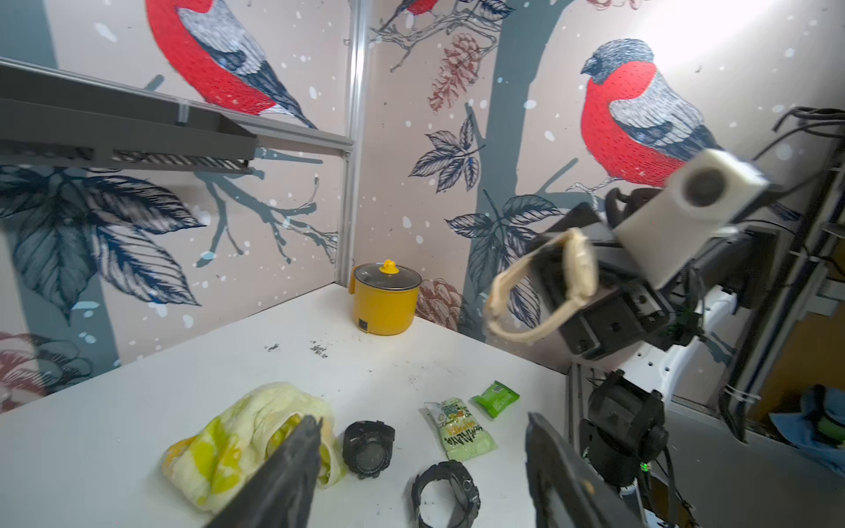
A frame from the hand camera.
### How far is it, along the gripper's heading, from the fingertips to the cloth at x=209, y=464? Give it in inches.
5.8 in along the approach axis.

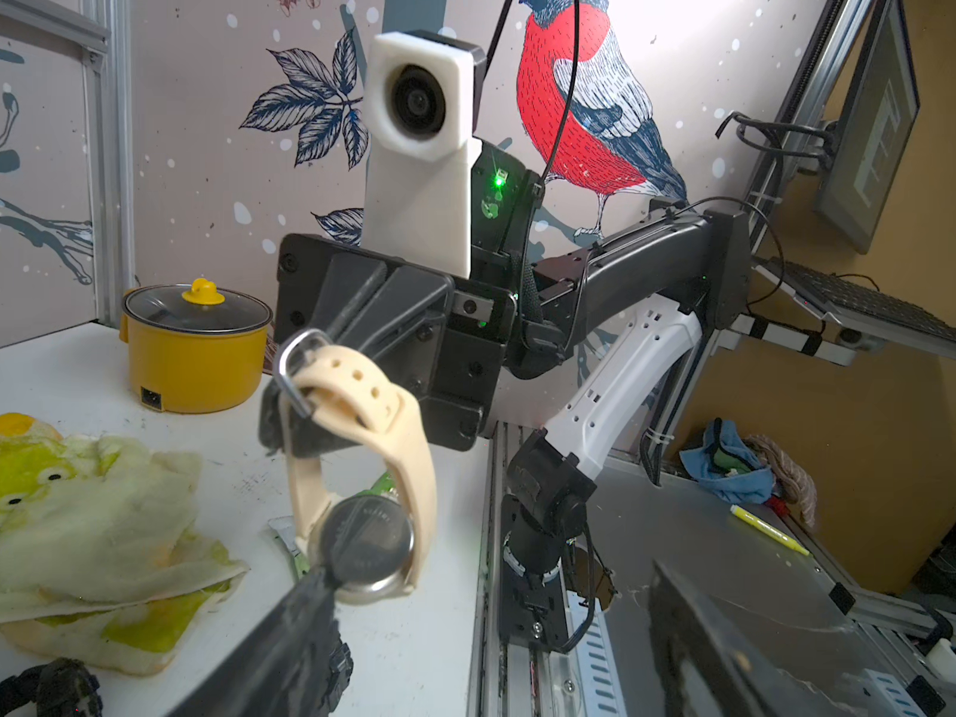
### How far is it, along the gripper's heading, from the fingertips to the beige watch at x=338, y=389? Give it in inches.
0.6 in along the approach axis.

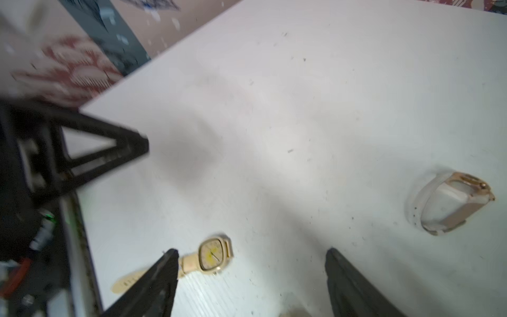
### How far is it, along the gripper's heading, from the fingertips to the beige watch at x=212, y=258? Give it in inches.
2.7 in along the approach axis.

